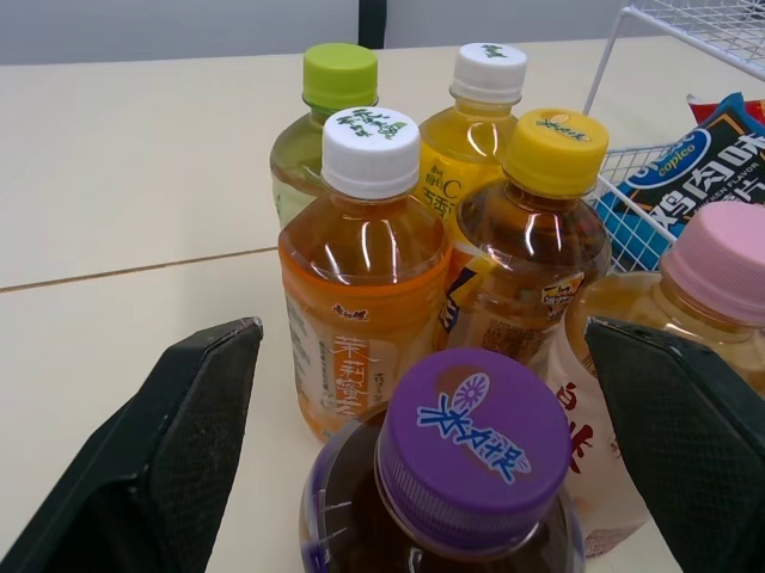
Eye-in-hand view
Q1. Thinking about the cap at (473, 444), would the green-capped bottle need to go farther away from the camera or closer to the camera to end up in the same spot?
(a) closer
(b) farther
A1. (a) closer

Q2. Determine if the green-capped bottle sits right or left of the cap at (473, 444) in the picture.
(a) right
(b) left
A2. (b) left

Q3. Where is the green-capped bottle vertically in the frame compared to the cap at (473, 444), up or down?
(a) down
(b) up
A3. (b) up

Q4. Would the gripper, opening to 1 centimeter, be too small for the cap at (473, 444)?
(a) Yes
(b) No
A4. (a) Yes

